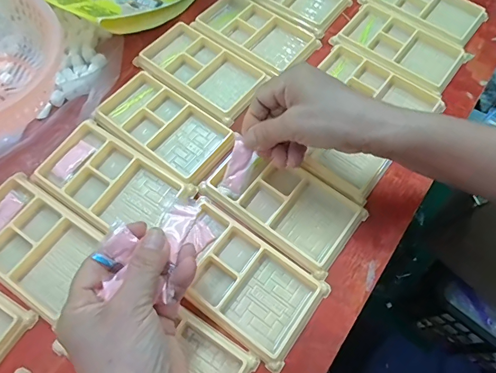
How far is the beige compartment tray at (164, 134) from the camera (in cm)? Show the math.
Opposite edges: (112, 94), (216, 165)
True size ≈ 12.7 cm
Apparent size = sqrt((216 - 112)^2 + (165 - 94)^2) = 126 px
Focal length ≈ 370 px
Distance from the camera = focal length * true size / apparent size = 370 * 12.7 / 126 = 37.3 cm
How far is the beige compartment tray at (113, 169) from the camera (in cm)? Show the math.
Opposite edges: (32, 175), (194, 192)
True size ≈ 15.0 cm
Apparent size = sqrt((194 - 32)^2 + (192 - 175)^2) = 163 px
Distance from the camera = focal length * true size / apparent size = 370 * 15.0 / 163 = 34.0 cm
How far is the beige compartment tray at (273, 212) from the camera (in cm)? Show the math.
Opposite edges: (223, 163), (342, 249)
True size ≈ 13.3 cm
Apparent size = sqrt((342 - 223)^2 + (249 - 163)^2) = 147 px
Distance from the camera = focal length * true size / apparent size = 370 * 13.3 / 147 = 33.5 cm
